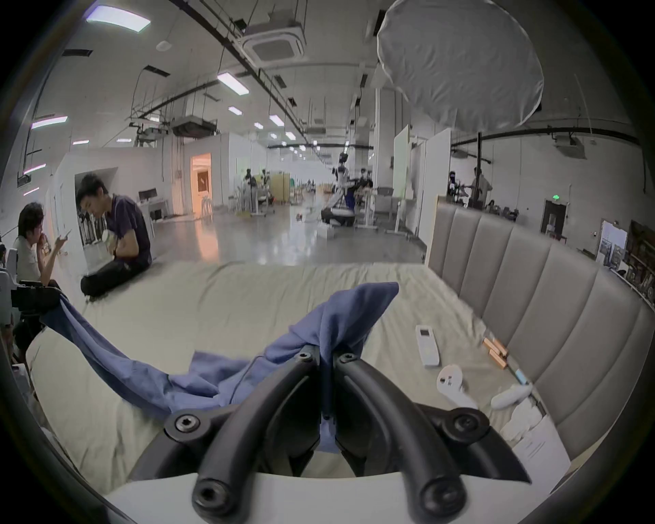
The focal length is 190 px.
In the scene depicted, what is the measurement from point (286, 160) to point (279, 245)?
4.935 metres

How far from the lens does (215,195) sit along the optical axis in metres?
6.015

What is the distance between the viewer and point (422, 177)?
2.918 metres

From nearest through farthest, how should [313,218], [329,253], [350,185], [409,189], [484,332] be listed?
[484,332] → [329,253] → [409,189] → [350,185] → [313,218]

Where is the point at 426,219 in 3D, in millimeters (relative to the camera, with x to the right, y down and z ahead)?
(1589, -699, 2822)

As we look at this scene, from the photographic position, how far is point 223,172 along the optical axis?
575.7 cm

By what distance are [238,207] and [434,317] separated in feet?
21.536

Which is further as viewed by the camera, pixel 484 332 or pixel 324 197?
pixel 324 197

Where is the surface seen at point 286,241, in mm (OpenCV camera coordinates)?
(-664, -338, 3087)

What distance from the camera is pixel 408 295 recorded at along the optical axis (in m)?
0.704

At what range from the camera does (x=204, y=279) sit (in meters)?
0.785

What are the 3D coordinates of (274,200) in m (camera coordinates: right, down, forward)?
(-1.895, -2.197, 6.472)

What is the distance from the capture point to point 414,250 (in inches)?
109.81

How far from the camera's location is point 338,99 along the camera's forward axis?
5314mm

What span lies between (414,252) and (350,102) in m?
6.296

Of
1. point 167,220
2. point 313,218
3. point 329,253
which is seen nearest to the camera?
point 329,253

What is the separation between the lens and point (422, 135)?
4816mm

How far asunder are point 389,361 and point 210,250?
312.6 centimetres

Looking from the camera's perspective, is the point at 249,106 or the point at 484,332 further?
the point at 249,106

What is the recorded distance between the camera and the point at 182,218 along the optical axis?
5283 mm

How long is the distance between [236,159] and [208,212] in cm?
216.7

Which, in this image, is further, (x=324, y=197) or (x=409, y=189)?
(x=324, y=197)

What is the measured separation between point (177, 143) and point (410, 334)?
8.631 meters
